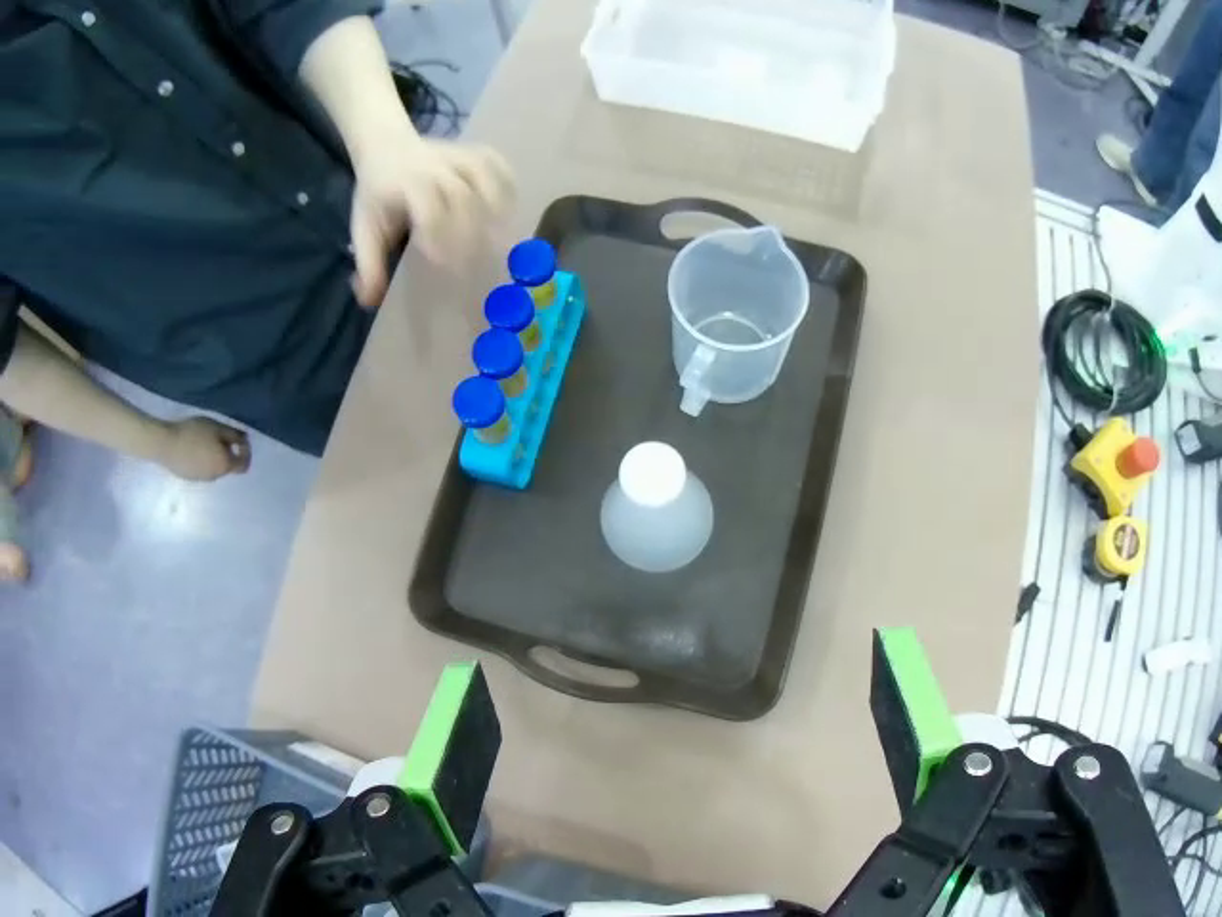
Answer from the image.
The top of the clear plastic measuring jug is 12 centimeters above the table.
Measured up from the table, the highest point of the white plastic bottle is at 15 centimeters.
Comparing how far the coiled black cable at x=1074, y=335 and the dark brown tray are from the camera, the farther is the coiled black cable.
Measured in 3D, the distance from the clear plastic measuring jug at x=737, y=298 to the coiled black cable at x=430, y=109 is 171 centimeters.
